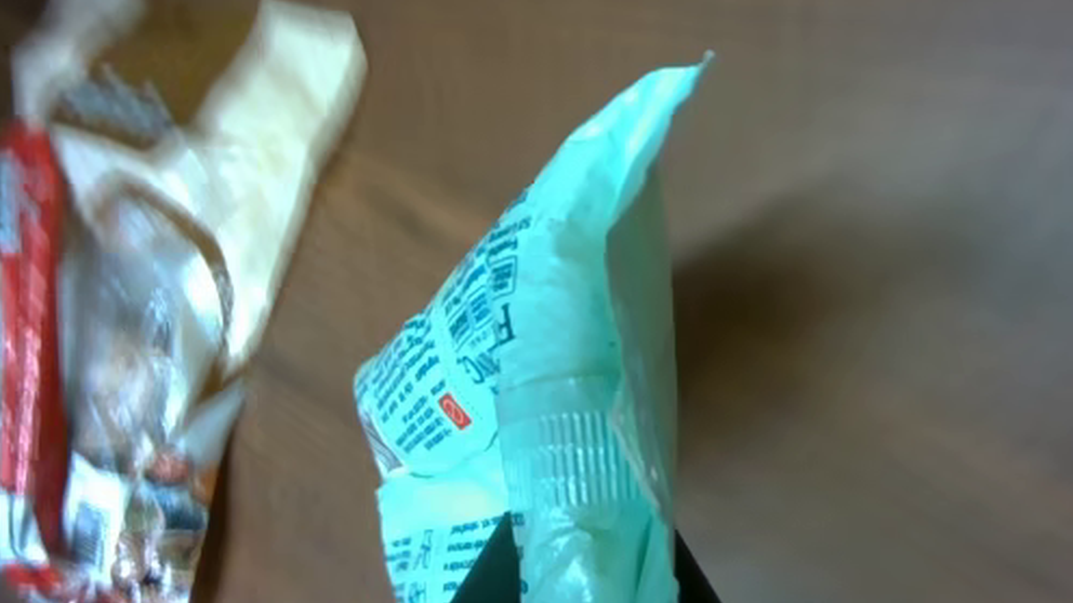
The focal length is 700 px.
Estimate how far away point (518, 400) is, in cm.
8.1
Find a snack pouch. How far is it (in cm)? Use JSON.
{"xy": [182, 102], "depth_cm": 23.0}
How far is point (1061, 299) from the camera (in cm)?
15.3
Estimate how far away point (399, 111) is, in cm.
22.0
